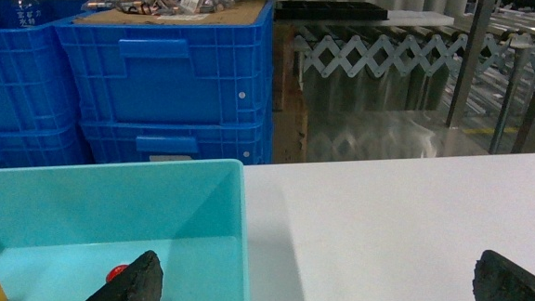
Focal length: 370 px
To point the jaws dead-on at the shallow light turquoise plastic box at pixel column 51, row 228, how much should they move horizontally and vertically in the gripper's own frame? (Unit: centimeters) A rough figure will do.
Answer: left 26 / down 18
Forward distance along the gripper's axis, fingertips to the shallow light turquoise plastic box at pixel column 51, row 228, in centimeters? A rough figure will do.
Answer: 25
